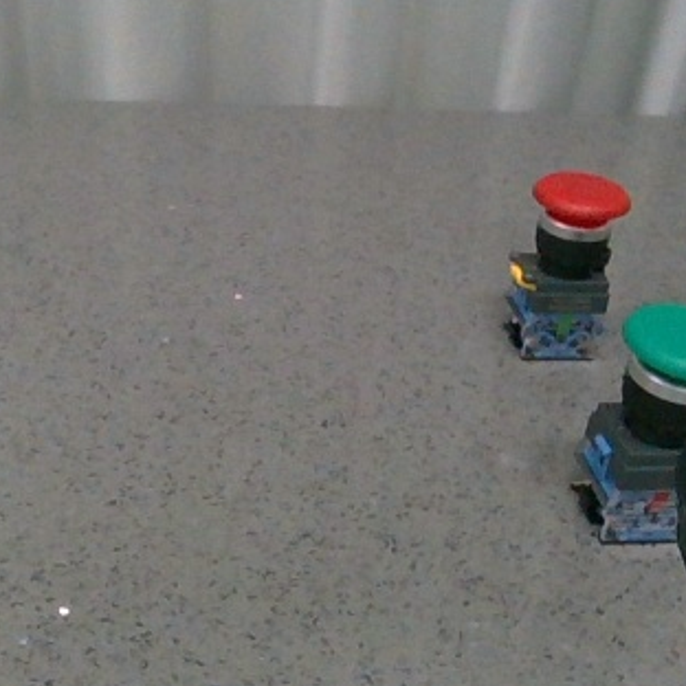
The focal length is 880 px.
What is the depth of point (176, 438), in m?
0.34
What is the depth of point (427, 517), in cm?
30.3
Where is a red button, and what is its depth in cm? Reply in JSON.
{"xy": [583, 201], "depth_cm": 35.2}
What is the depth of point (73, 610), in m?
0.27
